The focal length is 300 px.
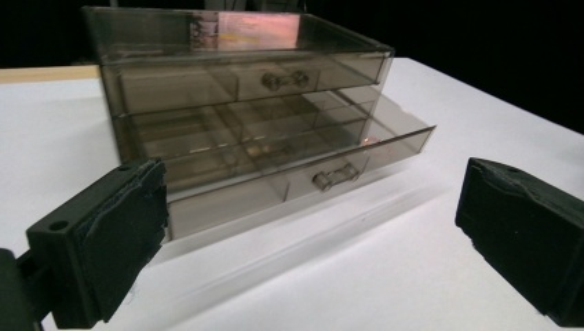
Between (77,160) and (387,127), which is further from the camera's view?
(387,127)

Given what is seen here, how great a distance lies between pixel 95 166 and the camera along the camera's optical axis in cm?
24.0

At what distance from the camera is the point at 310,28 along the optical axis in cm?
33.0

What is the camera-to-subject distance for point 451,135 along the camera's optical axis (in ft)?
1.26

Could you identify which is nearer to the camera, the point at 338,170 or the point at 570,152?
the point at 338,170

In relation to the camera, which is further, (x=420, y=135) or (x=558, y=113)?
(x=558, y=113)

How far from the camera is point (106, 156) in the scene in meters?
0.25

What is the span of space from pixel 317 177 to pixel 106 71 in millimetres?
134

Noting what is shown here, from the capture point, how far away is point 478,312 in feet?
0.62

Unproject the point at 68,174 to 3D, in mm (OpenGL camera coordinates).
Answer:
(-173, -7, -229)

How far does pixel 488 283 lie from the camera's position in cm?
20.8

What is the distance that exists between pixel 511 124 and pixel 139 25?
503mm

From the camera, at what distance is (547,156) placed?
0.38 metres

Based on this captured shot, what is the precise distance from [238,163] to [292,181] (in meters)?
0.08

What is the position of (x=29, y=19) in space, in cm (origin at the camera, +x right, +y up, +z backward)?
(-107.2, 59.4, -121.4)

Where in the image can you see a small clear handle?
(334,178)

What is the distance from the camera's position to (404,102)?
448 mm

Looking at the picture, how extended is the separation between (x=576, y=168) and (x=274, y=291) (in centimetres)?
41.1
